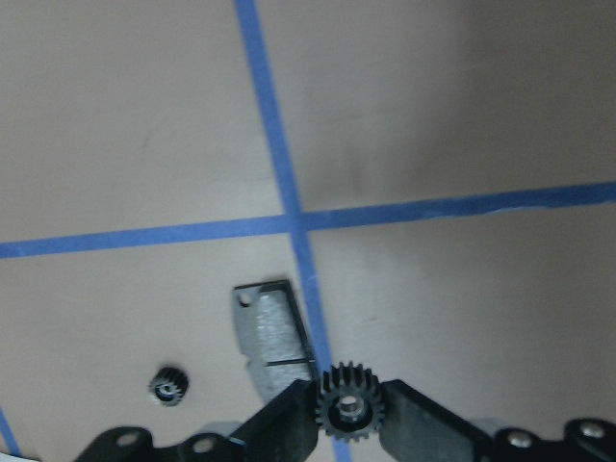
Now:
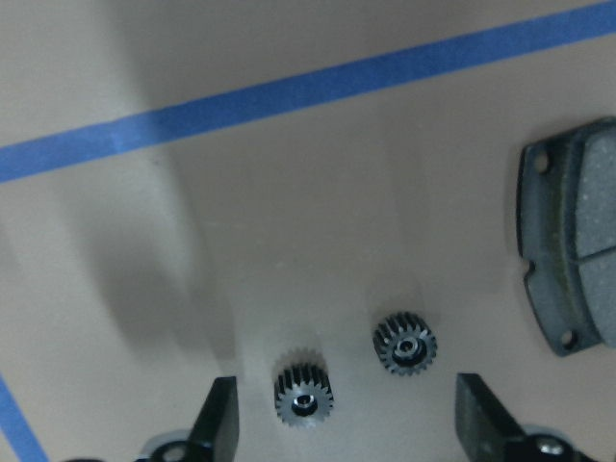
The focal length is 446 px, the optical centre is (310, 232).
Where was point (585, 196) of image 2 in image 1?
[260, 327]
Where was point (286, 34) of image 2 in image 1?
[94, 212]
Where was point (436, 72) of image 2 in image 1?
[176, 241]
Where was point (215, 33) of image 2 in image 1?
[61, 208]
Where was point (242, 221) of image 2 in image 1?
[81, 300]
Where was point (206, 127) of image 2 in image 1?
[60, 251]
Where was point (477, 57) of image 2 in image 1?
[198, 236]
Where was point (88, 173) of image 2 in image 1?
[9, 264]
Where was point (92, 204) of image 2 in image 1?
[11, 278]
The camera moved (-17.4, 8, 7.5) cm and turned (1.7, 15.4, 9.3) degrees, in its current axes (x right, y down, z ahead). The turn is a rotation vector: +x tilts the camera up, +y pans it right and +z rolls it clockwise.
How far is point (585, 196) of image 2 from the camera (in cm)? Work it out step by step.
Match in image 1: (260, 327)
Lens distortion: small
Corrected for the turn = (260, 327) rotated by (-1.7, -15.4, -9.3) degrees = (150, 365)
Parallax in x = 150 - 585 = -435 px
Pixels from centre = 150 - 310 = -160 px
Depth = (focal length · move right - pixels from centre · move ahead) / parallax = (446 · (-17.4) - (-160) · 7.5) / (-435) = (-7760.4 - (-1200)) / (-435) = -6560.4 / (-435) = 15.1 cm
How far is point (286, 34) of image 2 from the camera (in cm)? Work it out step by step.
Match in image 1: (94, 212)
Lens distortion: small
Corrected for the turn = (94, 212) rotated by (-1.7, -15.4, -9.3) degrees = (-80, 276)
Parallax in x = -80 - 286 = -366 px
Pixels from centre = -80 - 310 = -390 px
Depth = (focal length · move right - pixels from centre · move ahead) / parallax = (446 · (-17.4) - (-390) · 7.5) / (-366) = (-7760.4 - (-2925)) / (-366) = -4835.4 / (-366) = 13.2 cm
